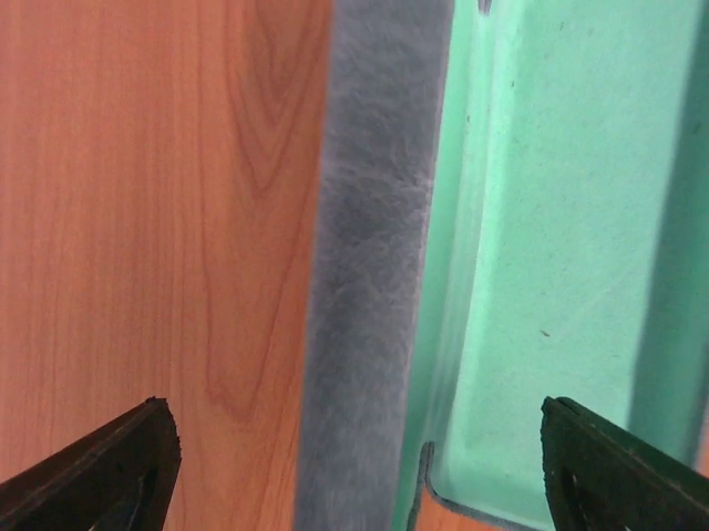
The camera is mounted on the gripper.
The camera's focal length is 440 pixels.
The point at [612, 227] sits 12.1 centimeters from the camera.
The distance from the camera to the point at [244, 145] is 16.1 centimeters.
The segment joining the point at [629, 186] and the point at [244, 145] has a length of 12.6 centimeters.
